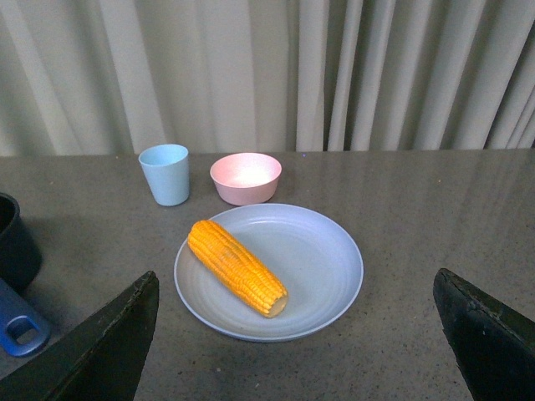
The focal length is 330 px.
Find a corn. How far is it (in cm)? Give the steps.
Position in the image: (238, 269)
Opposite edges: (222, 282), (252, 253)
Apparent size = √((252 - 222)² + (282 - 253)²) = 42 px
Actual size ≈ 4.7 cm
Depth = focal length × actual size / apparent size = 330 × 4.7 / 42 = 36.9 cm
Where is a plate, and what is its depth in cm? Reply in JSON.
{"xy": [303, 246], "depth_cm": 45.7}
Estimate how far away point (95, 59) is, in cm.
63.7
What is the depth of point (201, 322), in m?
0.362
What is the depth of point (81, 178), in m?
0.644
